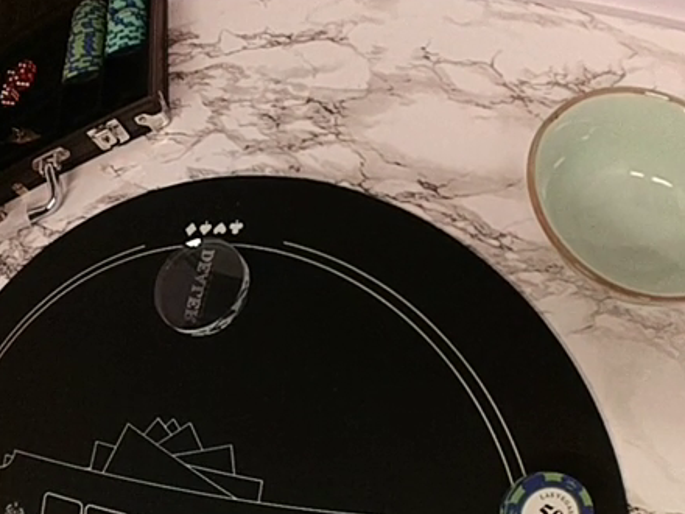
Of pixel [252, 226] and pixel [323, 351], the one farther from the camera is pixel [252, 226].
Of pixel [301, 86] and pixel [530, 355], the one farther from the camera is pixel [301, 86].
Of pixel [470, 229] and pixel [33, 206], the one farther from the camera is pixel [33, 206].
